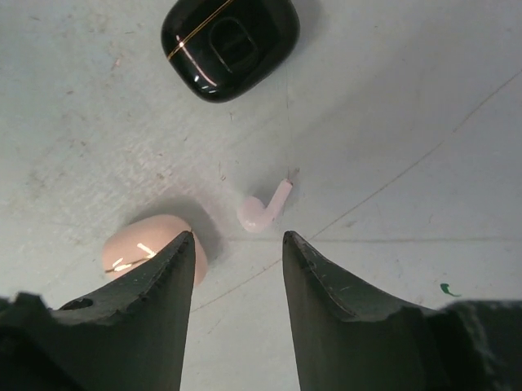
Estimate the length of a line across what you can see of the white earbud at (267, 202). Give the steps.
Actual size ≈ 3.1 cm
Opposite edges: (243, 226), (289, 181)
Size in pixels = sqrt((289 - 243)^2 + (226 - 181)^2) = 64 px
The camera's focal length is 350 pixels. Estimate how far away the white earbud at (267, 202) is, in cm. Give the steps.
Distance = focal length * actual size / size in pixels = 350 * 3.1 / 64 = 17.0 cm
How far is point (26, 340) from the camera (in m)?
0.04
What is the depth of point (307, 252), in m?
0.11
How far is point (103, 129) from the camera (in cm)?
17.9
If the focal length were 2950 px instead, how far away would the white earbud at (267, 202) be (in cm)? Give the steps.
Distance = focal length * actual size / size in pixels = 2950 * 3.1 / 64 = 142.9 cm
